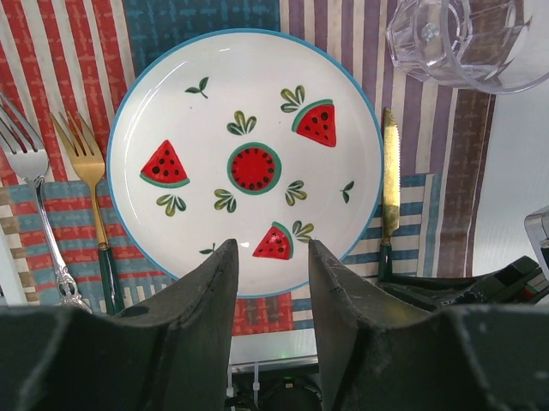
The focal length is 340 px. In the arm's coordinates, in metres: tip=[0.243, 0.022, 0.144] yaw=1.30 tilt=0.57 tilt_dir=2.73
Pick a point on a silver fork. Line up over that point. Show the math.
Silver fork: pixel (28, 162)
Spot straight below the gripper: (260, 182)
Gap right in the picture ≈ -0.171 m
Gap up in the picture ≈ 0.022 m
Picture right, in the arm's axes = (cos(yaw), sin(yaw)) = (cos(1.30), sin(1.30)) = (0.267, 0.964)
Picture up, in the arm's axes = (-sin(yaw), cos(yaw)) = (-0.964, 0.267)
Move = gap right * picture right + gap up * picture up = -0.171 * (0.267, 0.964) + 0.022 * (-0.964, 0.267) = (-0.067, -0.159) m
Goal = tip + move = (0.243, 0.022) + (-0.067, -0.159) = (0.176, -0.137) m
Length of the move = sqrt((-0.067)^2 + (-0.159)^2) = 0.173 m
Lined up already (within 0.02 m)? 0.173 >= 0.02, so no
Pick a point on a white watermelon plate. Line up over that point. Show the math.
White watermelon plate: pixel (249, 163)
Spot straight below the gripper: (260, 182)
Gap right in the picture ≈ -0.008 m
Gap up in the picture ≈ 0.015 m
Picture right, in the arm's axes = (cos(yaw), sin(yaw)) = (cos(1.30), sin(1.30)) = (0.267, 0.964)
Picture up, in the arm's axes = (-sin(yaw), cos(yaw)) = (-0.964, 0.267)
Move = gap right * picture right + gap up * picture up = -0.008 * (0.267, 0.964) + 0.015 * (-0.964, 0.267) = (-0.017, -0.004) m
Goal = tip + move = (0.243, 0.022) + (-0.017, -0.004) = (0.226, 0.018) m
Length of the move = sqrt((-0.017)^2 + (-0.004)^2) = 0.017 m
Lined up already (within 0.02 m)? 0.017 < 0.02, so yes
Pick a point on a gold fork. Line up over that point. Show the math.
Gold fork: pixel (92, 185)
Spot straight below the gripper: (260, 182)
Gap right in the picture ≈ -0.130 m
Gap up in the picture ≈ 0.001 m
Picture right, in the arm's axes = (cos(yaw), sin(yaw)) = (cos(1.30), sin(1.30)) = (0.267, 0.964)
Picture up, in the arm's axes = (-sin(yaw), cos(yaw)) = (-0.964, 0.267)
Move = gap right * picture right + gap up * picture up = -0.130 * (0.267, 0.964) + 0.001 * (-0.964, 0.267) = (-0.036, -0.125) m
Goal = tip + move = (0.243, 0.022) + (-0.036, -0.125) = (0.207, -0.103) m
Length of the move = sqrt((-0.036)^2 + (-0.125)^2) = 0.130 m
Lined up already (within 0.02 m)? 0.130 >= 0.02, so no
